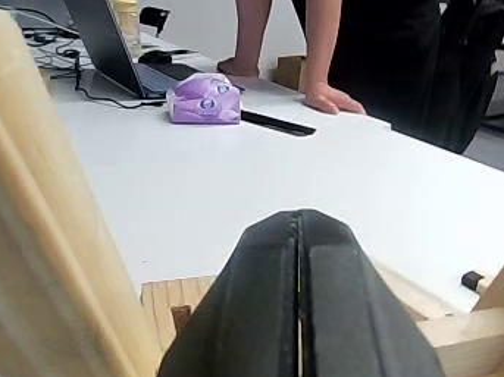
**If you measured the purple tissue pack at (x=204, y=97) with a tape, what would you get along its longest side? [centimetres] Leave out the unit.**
12.6

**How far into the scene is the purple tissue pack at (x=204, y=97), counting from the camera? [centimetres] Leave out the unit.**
75.7

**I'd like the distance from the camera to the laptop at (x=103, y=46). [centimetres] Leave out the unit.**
92.1

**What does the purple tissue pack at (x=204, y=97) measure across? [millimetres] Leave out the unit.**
86

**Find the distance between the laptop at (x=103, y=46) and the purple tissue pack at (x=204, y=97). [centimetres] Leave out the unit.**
32.2

